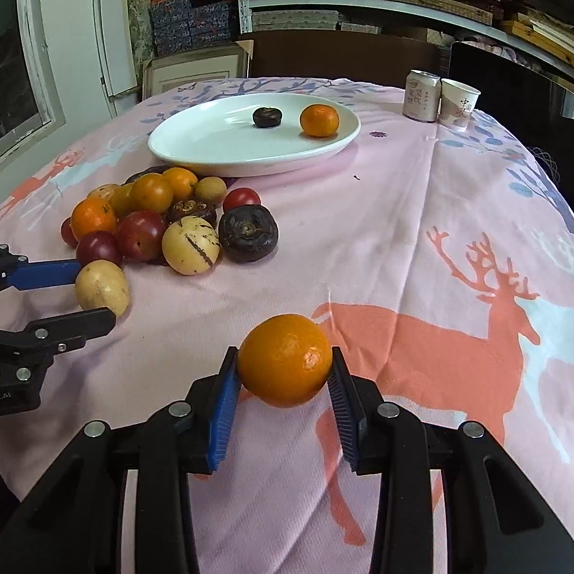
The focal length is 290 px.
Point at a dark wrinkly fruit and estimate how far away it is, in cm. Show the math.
Pixel: (248, 231)
Edges: (220, 242), (276, 223)
Size in pixels = sqrt((276 - 220)^2 + (242 - 223)^2) = 59 px
Actual size: about 4.0 cm
Depth = focal length * actual size / size in pixels = 290 * 4.0 / 59 = 19.7 cm
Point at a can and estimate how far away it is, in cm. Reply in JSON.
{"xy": [424, 86], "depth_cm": 36.4}
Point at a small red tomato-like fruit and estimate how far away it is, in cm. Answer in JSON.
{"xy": [140, 231], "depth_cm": 18.5}
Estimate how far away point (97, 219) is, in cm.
19.6
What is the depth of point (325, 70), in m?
1.004
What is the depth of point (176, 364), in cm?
14.8
